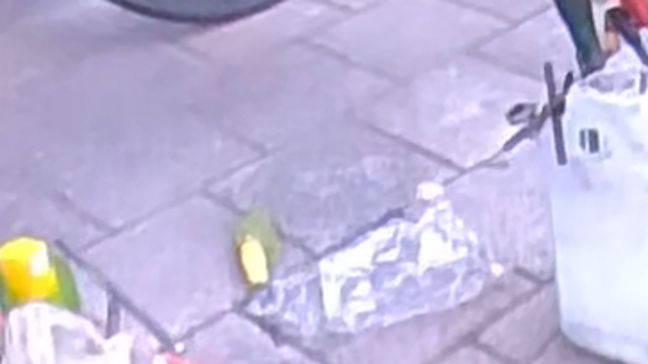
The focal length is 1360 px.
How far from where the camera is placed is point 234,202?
5.760 feet

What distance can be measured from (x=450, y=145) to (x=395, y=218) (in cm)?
20.0

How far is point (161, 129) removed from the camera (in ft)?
6.421

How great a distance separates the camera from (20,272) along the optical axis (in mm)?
1069

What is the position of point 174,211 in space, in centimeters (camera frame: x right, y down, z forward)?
(-18.4, 3.6, 170.7)

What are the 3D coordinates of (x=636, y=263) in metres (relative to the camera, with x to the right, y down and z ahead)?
(0.302, 0.079, 1.297)

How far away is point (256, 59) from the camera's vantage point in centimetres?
214.2

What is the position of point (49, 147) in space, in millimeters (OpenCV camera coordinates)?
(-381, -49, 1944)

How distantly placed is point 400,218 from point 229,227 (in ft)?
0.680

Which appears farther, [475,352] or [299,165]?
[299,165]

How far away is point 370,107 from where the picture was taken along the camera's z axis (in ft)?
6.176

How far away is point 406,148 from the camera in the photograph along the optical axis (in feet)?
5.953

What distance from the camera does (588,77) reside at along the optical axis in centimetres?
124.7

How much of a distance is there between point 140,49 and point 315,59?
27.0cm

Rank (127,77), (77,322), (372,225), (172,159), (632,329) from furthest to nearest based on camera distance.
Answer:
(127,77) → (172,159) → (372,225) → (632,329) → (77,322)

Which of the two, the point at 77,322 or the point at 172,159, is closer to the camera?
the point at 77,322

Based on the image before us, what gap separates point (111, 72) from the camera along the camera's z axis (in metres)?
2.090

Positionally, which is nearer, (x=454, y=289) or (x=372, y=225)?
(x=454, y=289)

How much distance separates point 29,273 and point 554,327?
579 mm

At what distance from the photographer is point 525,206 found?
5.276 feet

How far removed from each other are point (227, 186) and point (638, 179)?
70.1 cm

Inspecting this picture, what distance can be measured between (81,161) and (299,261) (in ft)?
1.383

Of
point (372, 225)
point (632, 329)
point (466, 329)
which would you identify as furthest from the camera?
point (372, 225)
